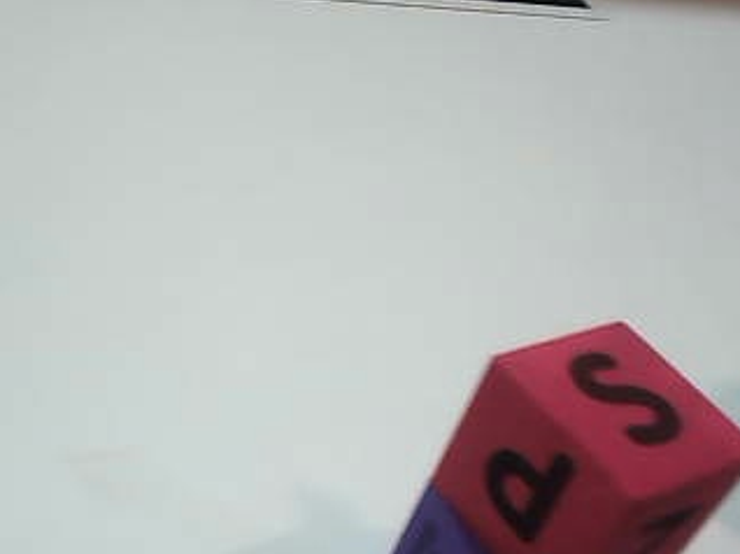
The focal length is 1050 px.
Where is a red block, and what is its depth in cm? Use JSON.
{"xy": [589, 459], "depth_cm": 25.5}
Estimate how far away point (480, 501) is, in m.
0.288
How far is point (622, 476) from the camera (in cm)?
25.0
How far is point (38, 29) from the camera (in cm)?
56.3
